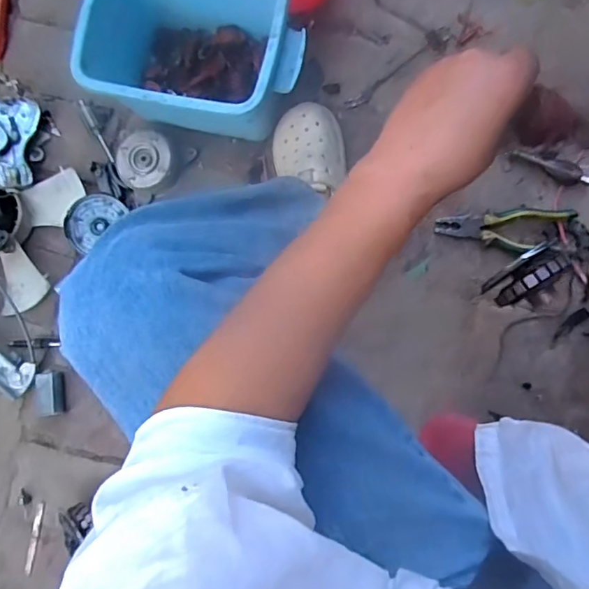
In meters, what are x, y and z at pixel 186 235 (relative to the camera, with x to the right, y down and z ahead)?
(-0.079, -0.044, 0.374)

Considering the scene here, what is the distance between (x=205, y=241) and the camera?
376 mm

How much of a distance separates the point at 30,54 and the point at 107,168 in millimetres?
237

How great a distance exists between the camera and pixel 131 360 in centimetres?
31.9

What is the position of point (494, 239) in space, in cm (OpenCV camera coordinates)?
(28.9, -8.0, 72.7)

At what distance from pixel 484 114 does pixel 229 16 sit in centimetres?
56.1

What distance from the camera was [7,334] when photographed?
2.634ft

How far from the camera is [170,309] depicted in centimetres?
31.9

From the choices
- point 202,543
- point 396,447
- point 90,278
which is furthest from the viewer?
point 396,447

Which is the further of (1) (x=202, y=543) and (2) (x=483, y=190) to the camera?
(2) (x=483, y=190)

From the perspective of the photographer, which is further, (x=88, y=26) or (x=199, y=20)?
(x=199, y=20)

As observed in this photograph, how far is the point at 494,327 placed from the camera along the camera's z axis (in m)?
0.734

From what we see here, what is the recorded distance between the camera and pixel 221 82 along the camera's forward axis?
0.746 meters

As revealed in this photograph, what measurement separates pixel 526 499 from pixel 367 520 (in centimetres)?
16.5

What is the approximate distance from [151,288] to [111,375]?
6.1cm

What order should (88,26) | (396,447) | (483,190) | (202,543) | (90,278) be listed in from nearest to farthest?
(202,543) → (90,278) → (396,447) → (88,26) → (483,190)

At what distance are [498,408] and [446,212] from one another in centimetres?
29.4

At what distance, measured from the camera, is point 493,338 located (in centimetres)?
73.3

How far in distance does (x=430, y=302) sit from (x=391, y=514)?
41.5cm

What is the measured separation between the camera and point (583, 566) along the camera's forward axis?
0.367m

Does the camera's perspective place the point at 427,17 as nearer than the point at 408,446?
No

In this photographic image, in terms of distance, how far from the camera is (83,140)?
802mm

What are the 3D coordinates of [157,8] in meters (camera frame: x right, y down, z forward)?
(-0.199, -0.417, 0.739)
